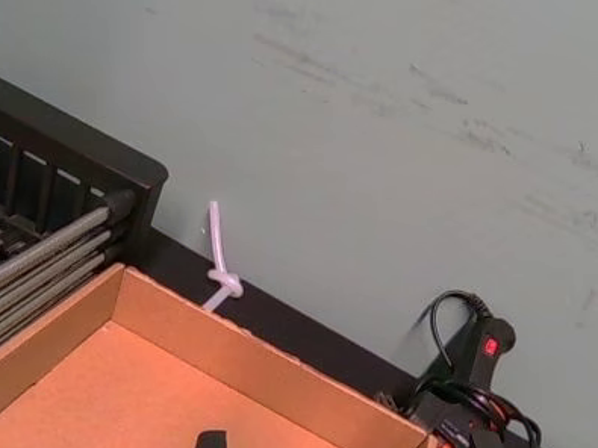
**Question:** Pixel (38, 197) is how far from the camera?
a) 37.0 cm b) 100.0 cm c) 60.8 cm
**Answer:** a

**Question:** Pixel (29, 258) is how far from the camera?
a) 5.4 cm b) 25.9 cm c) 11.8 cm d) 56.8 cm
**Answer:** b

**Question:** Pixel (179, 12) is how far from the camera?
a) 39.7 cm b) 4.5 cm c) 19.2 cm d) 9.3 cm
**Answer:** a

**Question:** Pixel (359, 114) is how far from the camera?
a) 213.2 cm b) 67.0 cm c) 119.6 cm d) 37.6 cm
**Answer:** d

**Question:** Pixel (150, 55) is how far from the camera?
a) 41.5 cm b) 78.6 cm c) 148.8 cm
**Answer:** a

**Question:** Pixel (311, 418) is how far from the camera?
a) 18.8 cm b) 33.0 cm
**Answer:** b

